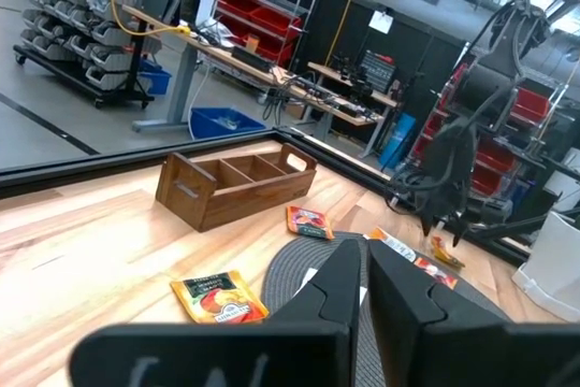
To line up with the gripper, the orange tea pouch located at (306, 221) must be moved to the right in this image.
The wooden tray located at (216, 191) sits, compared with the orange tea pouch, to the left in the photo.
